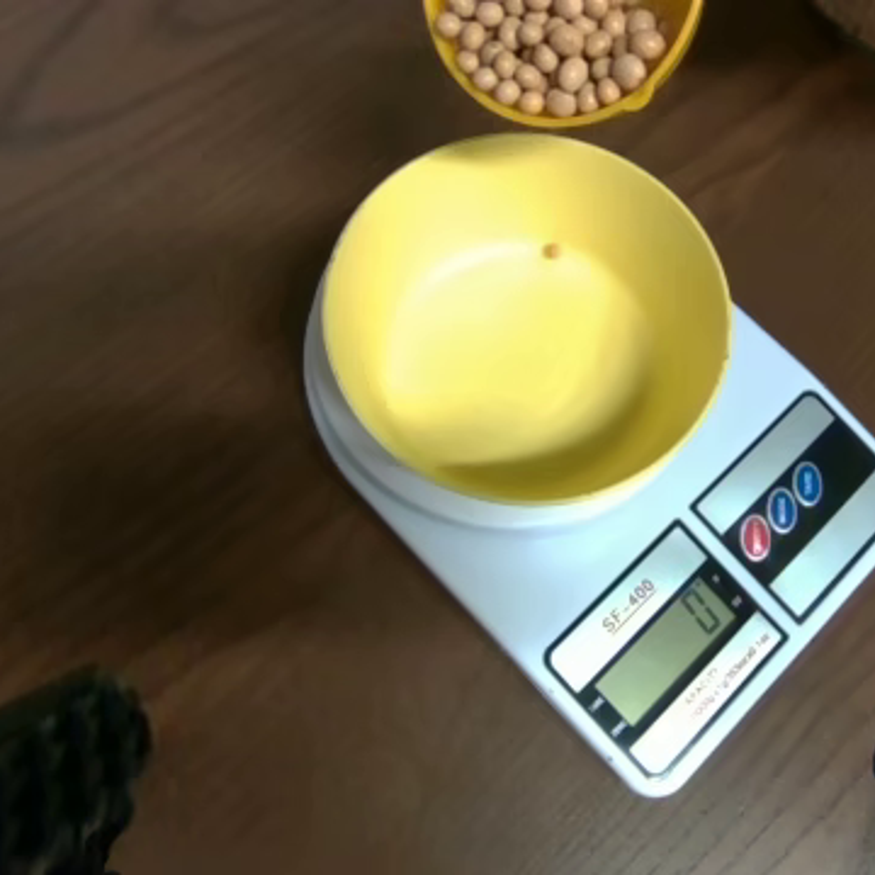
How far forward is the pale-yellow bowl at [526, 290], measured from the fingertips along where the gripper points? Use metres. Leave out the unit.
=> 0.207
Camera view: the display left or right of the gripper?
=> right
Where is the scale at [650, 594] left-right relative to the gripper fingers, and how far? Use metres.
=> 0.045 right
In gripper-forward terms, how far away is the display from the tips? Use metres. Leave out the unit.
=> 0.138
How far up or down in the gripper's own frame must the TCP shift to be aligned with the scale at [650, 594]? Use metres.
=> 0.093 down
